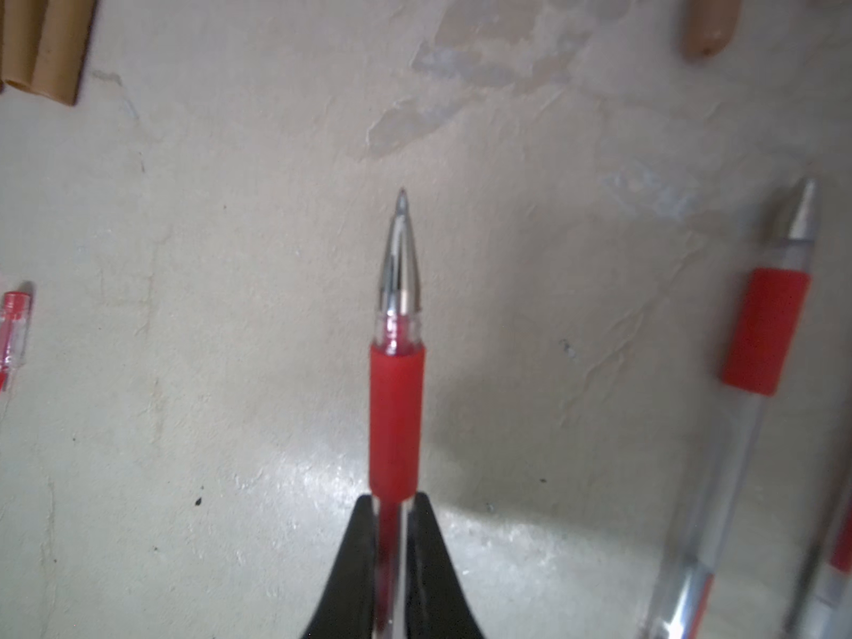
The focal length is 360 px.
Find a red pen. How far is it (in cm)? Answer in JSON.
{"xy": [398, 349], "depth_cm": 7.8}
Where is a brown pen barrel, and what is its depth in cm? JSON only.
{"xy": [711, 27], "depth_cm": 9.3}
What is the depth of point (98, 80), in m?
0.153
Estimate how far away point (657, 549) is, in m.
0.105
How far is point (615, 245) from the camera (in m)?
0.105
